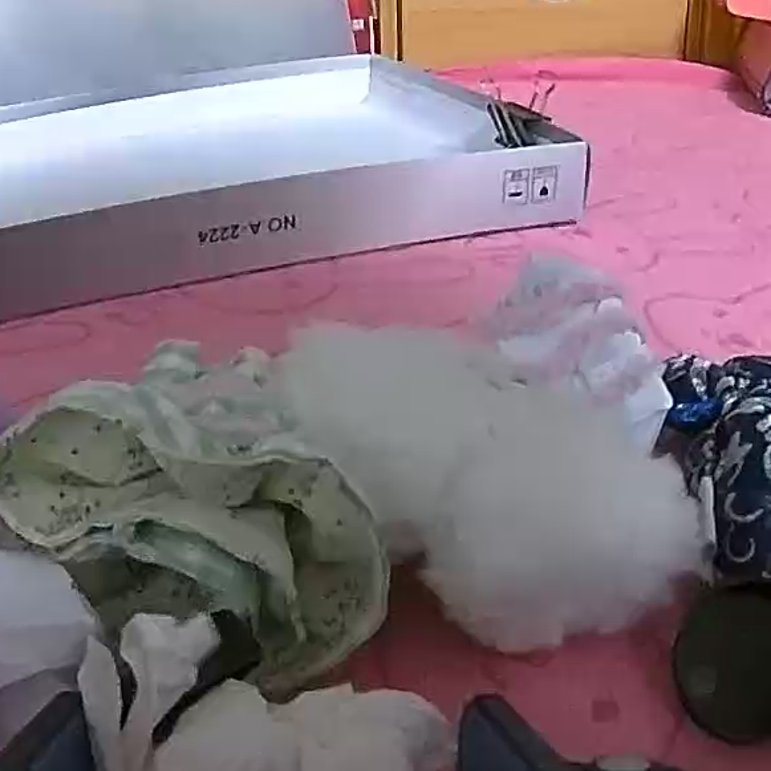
Along its longest axis, the white fluffy toy seen at x=544, y=528 measures 8 cm.
Comparing how far the green dotted cloth seen at x=175, y=492 and the silver box seen at x=94, y=67 are from the camera, the farther is the silver box.
The z-distance from the camera to the white fluffy toy seen at x=544, y=528 is 18 cm.
